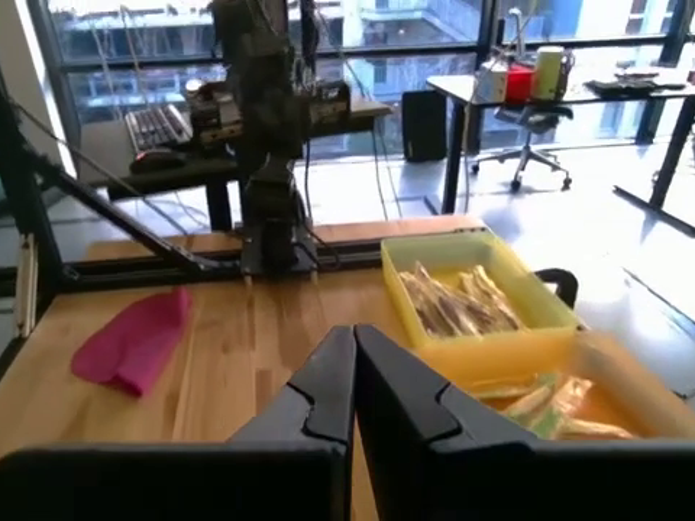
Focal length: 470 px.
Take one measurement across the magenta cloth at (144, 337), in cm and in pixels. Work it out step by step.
True span ≈ 17.5 cm
Edges: (100, 382), (188, 294)
Span in the image = √((188 - 100)² + (382 - 294)²) = 124 px
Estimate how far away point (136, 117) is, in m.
1.40
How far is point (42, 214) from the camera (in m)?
0.68
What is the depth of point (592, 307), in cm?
207.6
